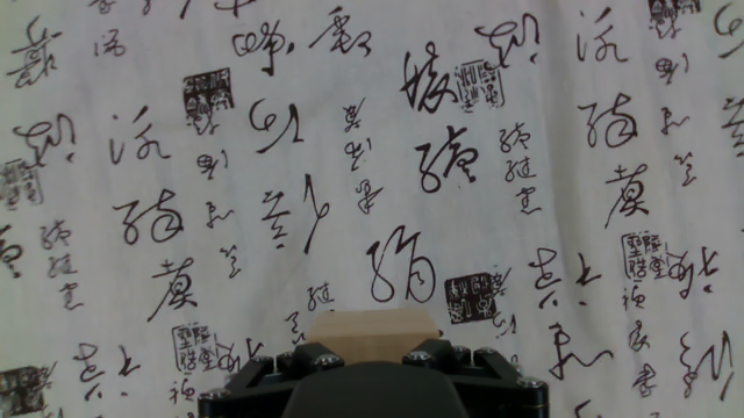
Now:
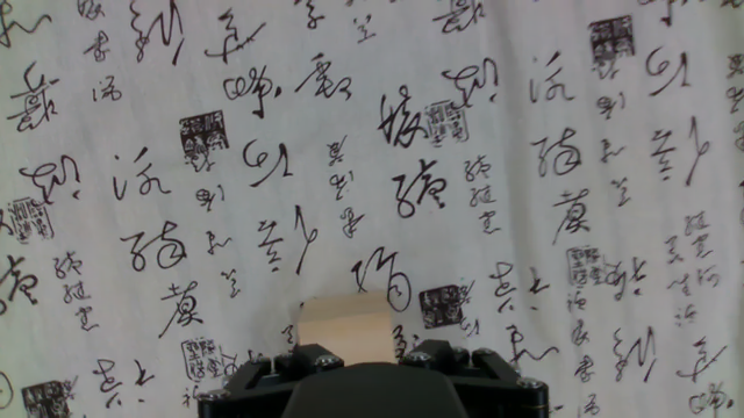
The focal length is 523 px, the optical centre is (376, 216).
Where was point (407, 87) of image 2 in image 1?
[434, 44]
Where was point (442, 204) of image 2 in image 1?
[472, 178]
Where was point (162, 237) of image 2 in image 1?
[158, 207]
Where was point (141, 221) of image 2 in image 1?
[136, 188]
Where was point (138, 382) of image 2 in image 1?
[122, 372]
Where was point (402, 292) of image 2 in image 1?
[425, 279]
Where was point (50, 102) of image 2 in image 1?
[50, 57]
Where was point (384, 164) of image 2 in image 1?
[406, 131]
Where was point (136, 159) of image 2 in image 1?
[135, 119]
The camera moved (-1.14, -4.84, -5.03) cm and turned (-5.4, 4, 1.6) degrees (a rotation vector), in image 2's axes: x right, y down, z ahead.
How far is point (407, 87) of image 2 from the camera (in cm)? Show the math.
In image 1: (434, 44)
Lens distortion: small
With the camera's turn undone = (434, 44) rotated by (5.4, -4, -1.6) degrees = (393, -13)
Parallax in y = -13 - 87 = -100 px
Pixels from centre = -13 - 216 = -229 px
Depth = (focal length · move down - pixels from centre · move ahead) / parallax = (523 · (-4.84) - (-229) · (-5.03)) / (-100) = (-2531.32 - 1151.87) / (-100) = -3683.19 / (-100) = 36.8 cm
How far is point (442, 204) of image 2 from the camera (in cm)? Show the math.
In image 1: (472, 178)
Lens distortion: small
With the camera's turn undone = (472, 178) rotated by (5.4, -4, -1.6) degrees = (434, 126)
Parallax in y = 126 - 204 = -78 px
Pixels from centre = 126 - 216 = -90 px
Depth = (focal length · move down - pixels from centre · move ahead) / parallax = (523 · (-4.84) - (-90) · (-5.03)) / (-78) = (-2531.32 - 452.7) / (-78) = -2984.02 / (-78) = 38.3 cm
